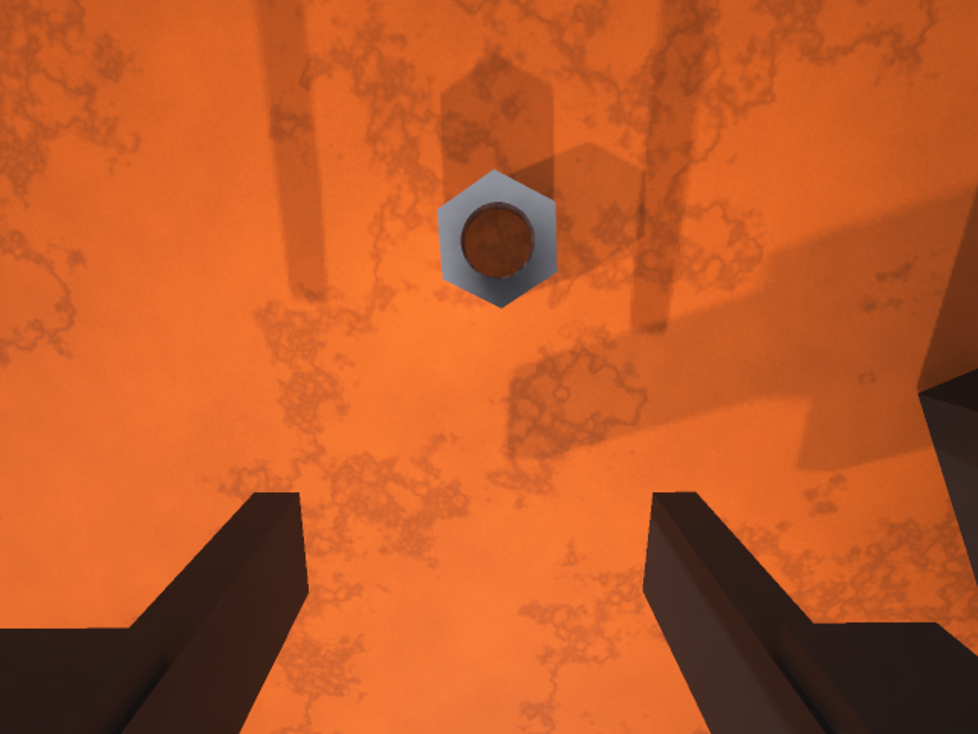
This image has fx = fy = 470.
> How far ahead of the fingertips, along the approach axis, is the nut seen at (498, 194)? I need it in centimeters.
1.8 cm.
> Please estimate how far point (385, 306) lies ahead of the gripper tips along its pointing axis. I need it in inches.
1.3 in.
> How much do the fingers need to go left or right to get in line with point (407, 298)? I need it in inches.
0.7 in to the left.
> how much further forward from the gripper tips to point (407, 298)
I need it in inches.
1.3 in.
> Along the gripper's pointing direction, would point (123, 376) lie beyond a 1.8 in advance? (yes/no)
No.
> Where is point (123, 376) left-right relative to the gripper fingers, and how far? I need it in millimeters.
95 mm to the left.
